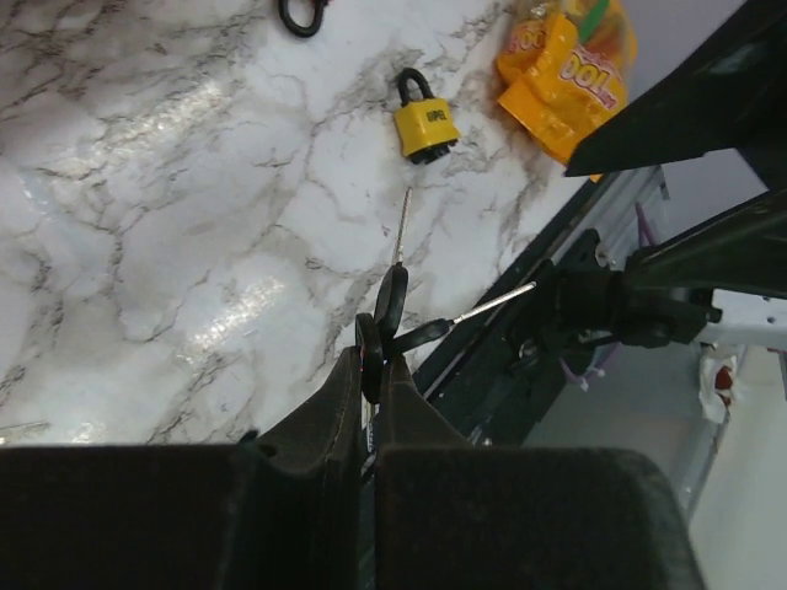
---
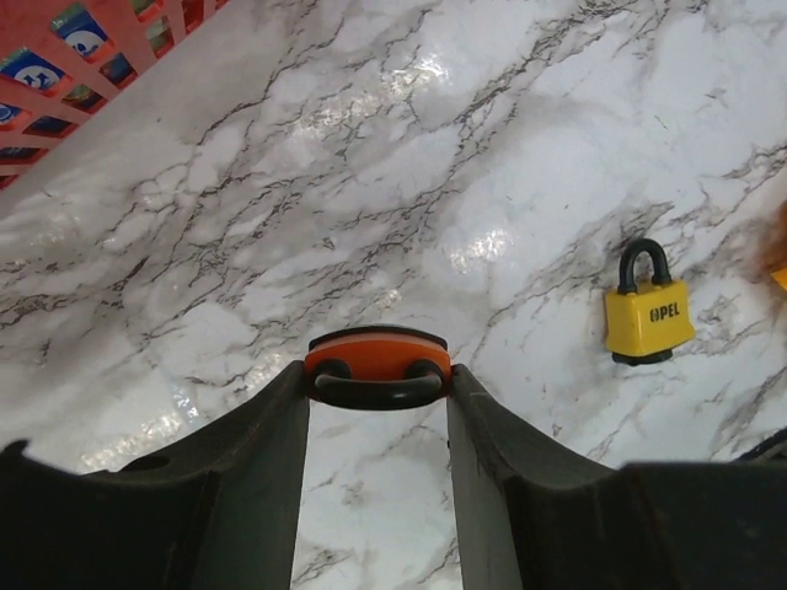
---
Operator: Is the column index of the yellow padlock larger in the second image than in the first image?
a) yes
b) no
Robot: a)
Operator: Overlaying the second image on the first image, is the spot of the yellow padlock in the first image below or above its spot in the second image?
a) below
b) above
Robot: b)
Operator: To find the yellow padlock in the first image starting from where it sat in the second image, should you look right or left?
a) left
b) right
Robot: a)
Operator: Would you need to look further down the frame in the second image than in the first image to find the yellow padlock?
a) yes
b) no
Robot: a)
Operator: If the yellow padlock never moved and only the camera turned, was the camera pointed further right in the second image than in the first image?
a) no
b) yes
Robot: a)
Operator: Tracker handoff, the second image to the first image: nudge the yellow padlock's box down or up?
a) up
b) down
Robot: a)
